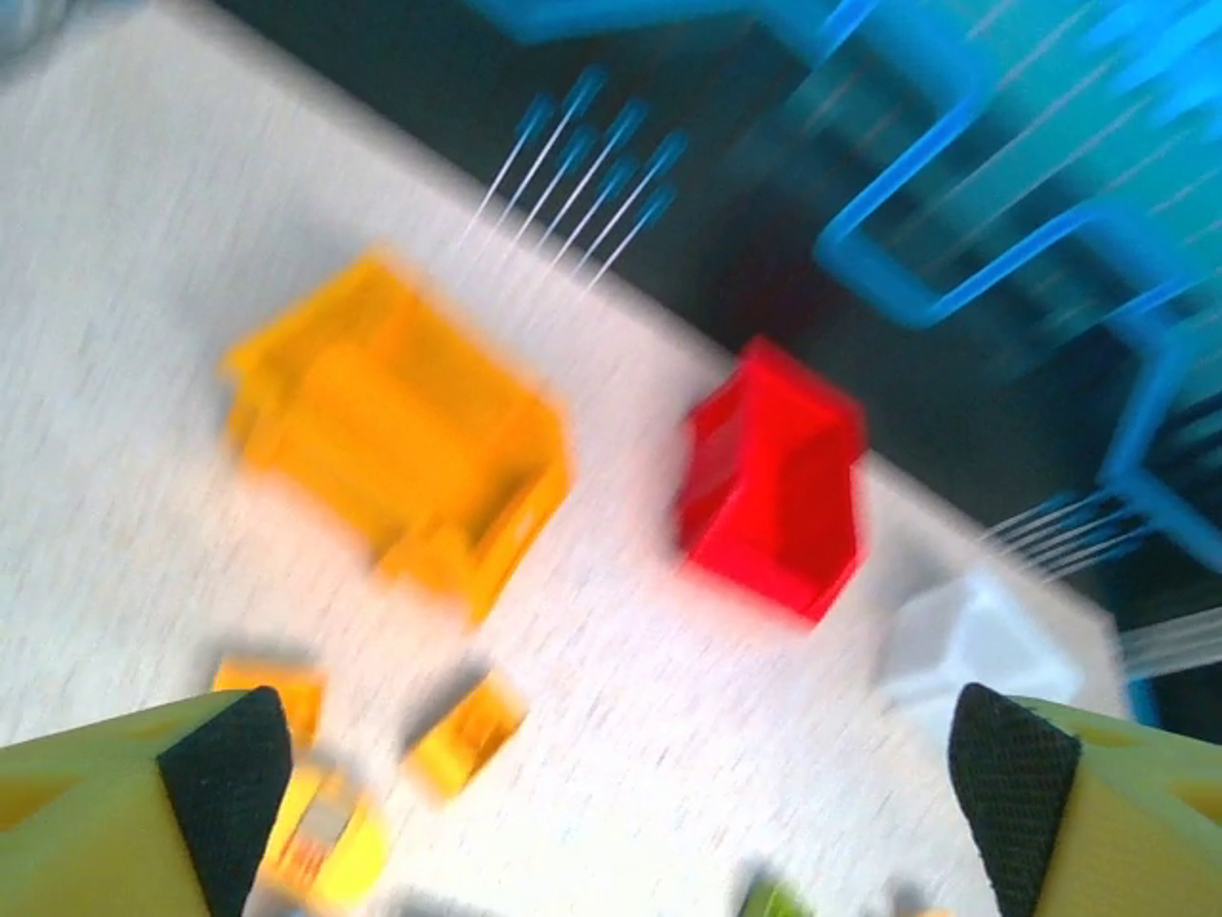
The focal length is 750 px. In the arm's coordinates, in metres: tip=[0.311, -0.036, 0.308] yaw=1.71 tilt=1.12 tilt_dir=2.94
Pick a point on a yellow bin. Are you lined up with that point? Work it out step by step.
Yellow bin: at (367, 400)
Where the gripper would land if lowered vertically: (217, 848)
Error right in the image ≈ 0.022 m
Error up in the image ≈ 0.244 m
Image right, in the arm's axes = (cos(yaw), sin(yaw)) = (cos(1.71), sin(1.71)) = (-0.139, 0.990)
Image up, in the arm's axes = (-sin(yaw), cos(yaw)) = (-0.990, -0.139)
Move = error right × image right + error up × image up = 0.022 × (-0.139, 0.990) + 0.244 × (-0.990, -0.139) = (-0.245, -0.012) m
Target = tip + move = (0.311, -0.036) + (-0.245, -0.012) = (0.066, -0.048) m
Length of the move = √((-0.245)² + (-0.012)²) = 0.245 m
Lined up (within 0.02 m)? 0.245 ≥ 0.02, so no
